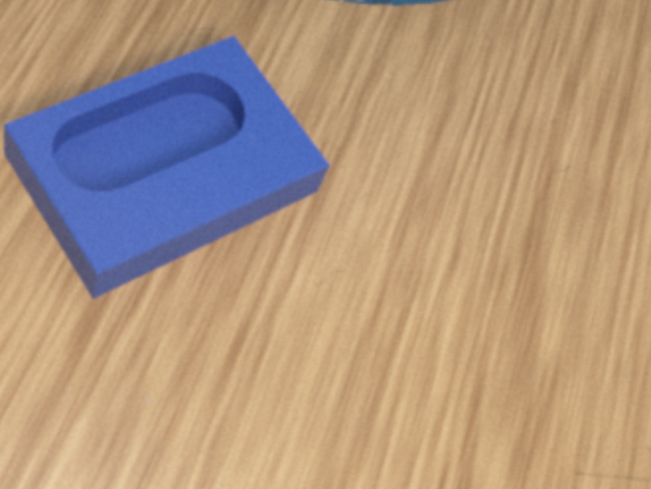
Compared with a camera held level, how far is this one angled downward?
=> ~57 deg.
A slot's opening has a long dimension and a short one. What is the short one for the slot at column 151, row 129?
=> ~2.4 centimeters.
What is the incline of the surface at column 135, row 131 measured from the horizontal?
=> ~0 deg.
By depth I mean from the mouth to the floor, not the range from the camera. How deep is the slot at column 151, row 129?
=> ~0.9 centimeters.
